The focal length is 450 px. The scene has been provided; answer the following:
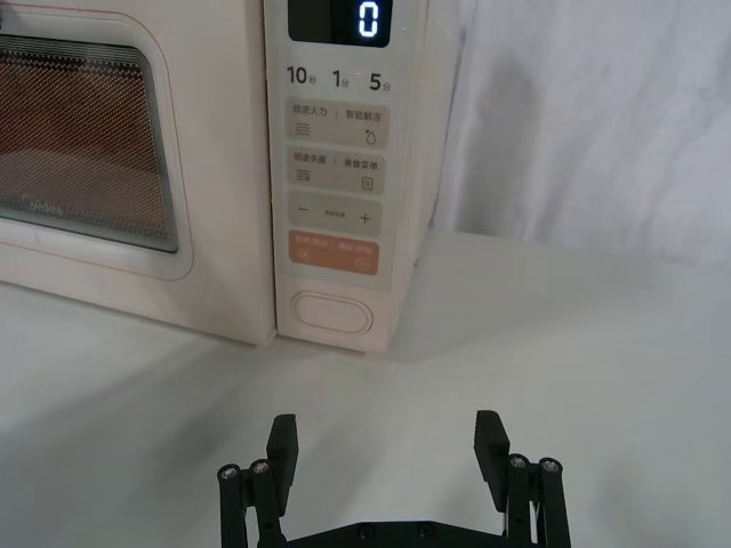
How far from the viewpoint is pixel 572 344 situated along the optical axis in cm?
36.3

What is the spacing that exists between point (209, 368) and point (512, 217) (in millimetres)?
438

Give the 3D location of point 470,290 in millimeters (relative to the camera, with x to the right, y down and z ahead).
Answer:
(99, 13, 423)

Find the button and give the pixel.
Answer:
(332, 313)

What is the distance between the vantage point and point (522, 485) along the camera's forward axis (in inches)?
5.63

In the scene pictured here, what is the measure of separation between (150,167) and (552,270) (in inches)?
15.20

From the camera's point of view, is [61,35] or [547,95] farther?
[547,95]

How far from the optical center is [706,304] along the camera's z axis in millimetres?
427

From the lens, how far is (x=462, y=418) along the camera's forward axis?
289 millimetres

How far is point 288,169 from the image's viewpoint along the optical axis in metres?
0.262

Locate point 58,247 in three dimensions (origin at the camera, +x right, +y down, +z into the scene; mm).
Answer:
(-232, -23, 339)

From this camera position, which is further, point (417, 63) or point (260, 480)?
point (417, 63)

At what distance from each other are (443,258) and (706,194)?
34.0 centimetres

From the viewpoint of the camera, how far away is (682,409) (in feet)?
1.009

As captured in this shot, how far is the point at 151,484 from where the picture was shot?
0.774 feet

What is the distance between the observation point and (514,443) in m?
0.274

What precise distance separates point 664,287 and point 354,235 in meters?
0.361

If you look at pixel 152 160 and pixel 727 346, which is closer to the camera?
pixel 152 160
